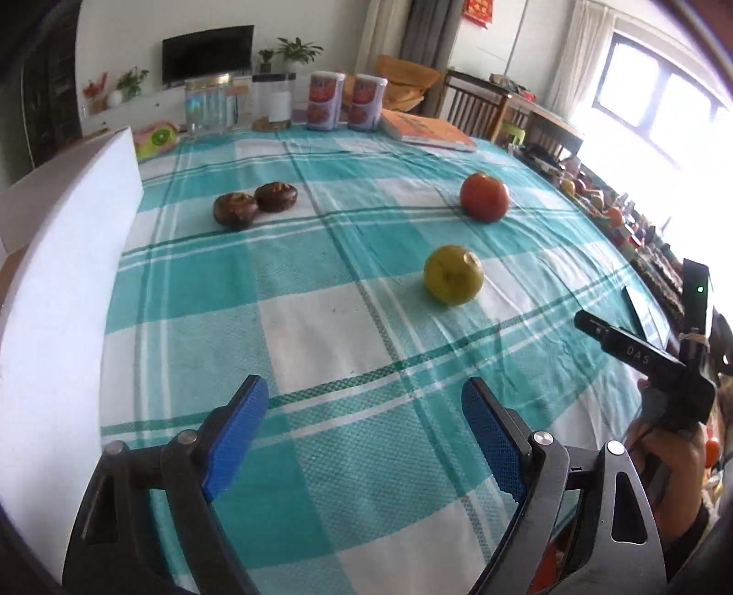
Of the surface at <380, 339> and the surface at <347, 392>, the lower depth value goes to the surface at <347, 392>.
In camera coordinates, the surface at <349, 198> has a depth of 31 cm.
The camera depth at the surface at <256, 357> is 17 cm.
Of the surface at <255, 387> and the surface at <597, 355>, the one in front from the camera's view is the surface at <255, 387>.
The camera is separated from the surface at <412, 97> by 147 cm.
The real-world distance between the surface at <347, 392> and the surface at <380, 339> is approximately 5 cm.
Measured point to point, the surface at <349, 198> and the surface at <597, 355> are 33 cm apart.
